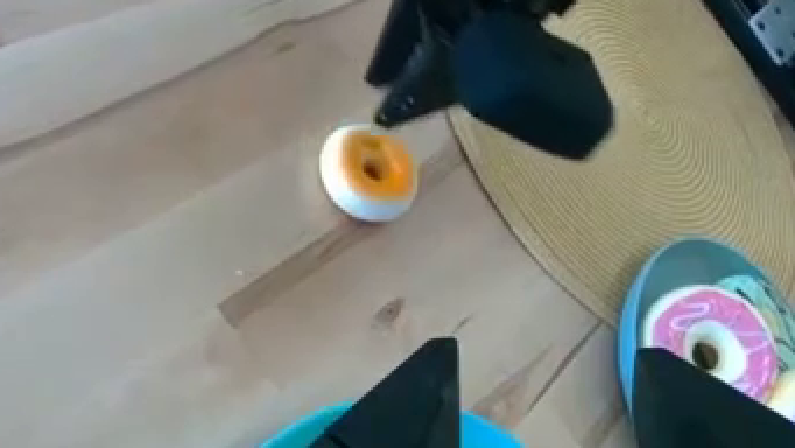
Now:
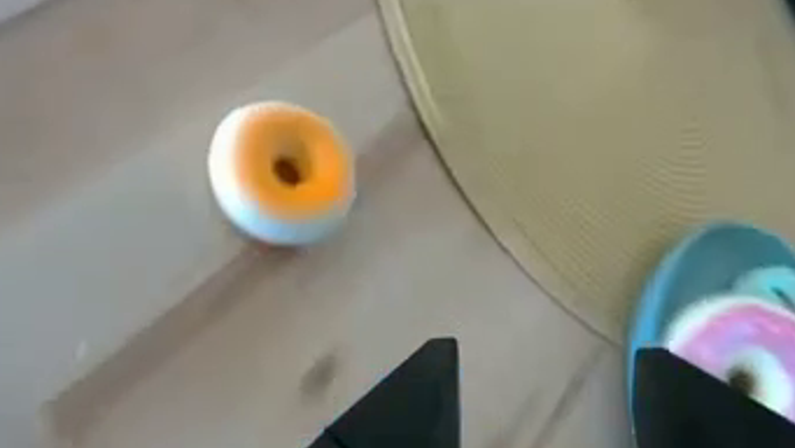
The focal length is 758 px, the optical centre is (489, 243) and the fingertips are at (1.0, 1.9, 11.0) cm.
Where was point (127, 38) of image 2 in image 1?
[267, 81]
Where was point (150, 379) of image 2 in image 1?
[281, 297]
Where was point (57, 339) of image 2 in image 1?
[221, 266]
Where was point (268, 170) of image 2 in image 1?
[360, 170]
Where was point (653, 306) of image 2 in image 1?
[637, 296]
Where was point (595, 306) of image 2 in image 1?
[592, 292]
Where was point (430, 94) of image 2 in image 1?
[469, 131]
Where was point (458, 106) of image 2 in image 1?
[488, 140]
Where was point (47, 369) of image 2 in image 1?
[218, 282]
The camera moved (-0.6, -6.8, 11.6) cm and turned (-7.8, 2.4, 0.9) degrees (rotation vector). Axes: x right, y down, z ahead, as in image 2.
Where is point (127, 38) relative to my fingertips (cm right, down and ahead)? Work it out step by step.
In image 1: (267, 81)
Lens distortion: small
Corrected for the turn = (267, 81) rotated by (7.8, -2.4, -0.9) degrees = (219, -30)
Disparity in x = 219 − 127 = 92 px
Pixels from centre = 219 − 489 = -270 px
Depth = (focal length × move right − pixels from centre × move ahead) ÷ disparity = (758 × (-0.6) − (-270) × 11.6) ÷ 92 = (-454.8 − (-3132)) ÷ 92 = 2677.2 ÷ 92 = 29.1 cm
Right of the camera ≈ -14.0 cm
Down from the camera ≈ -8.0 cm
From the fingertips = (right, down, depth) − fingertips = (-14.0, -8.0, 29.1) − (1.0, 1.9, 11.0) = (-15.0, -9.9, 18.1) cm
Is that point where the fingertips would close? no
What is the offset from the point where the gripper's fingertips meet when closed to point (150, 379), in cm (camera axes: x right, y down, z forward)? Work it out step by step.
In image 1: (281, 297)
Lens distortion: small
Corrected for the turn = (281, 297) rotated by (7.8, -2.4, -0.9) degrees = (247, 197)
Disparity in y = 197 − 379 = -182 px
Pixels from centre = 197 − 243 = -46 px
Depth = (focal length × move down − pixels from centre × move ahead) ÷ disparity = (758 × (-6.8) − (-46) × 11.6) ÷ (-182) = (-5154.4 − (-533.6)) ÷ (-182) = -4620.8 ÷ (-182) = 25.4 cm
Right of the camera = (x − centre x) × depth ÷ focal length = (150 − 489) × 25.4 ÷ 758 = -11.4 cm
Down from the camera = (y − centre y) × depth ÷ focal length = (379 − 243) × 25.4 ÷ 758 = 4.6 cm
From the fingertips = (right, down, depth) − fingertips = (-11.4, 4.6, 25.4) − (1.0, 1.9, 11.0) = (-12.4, 2.7, 14.4) cm
Is that point where the fingertips would close? no
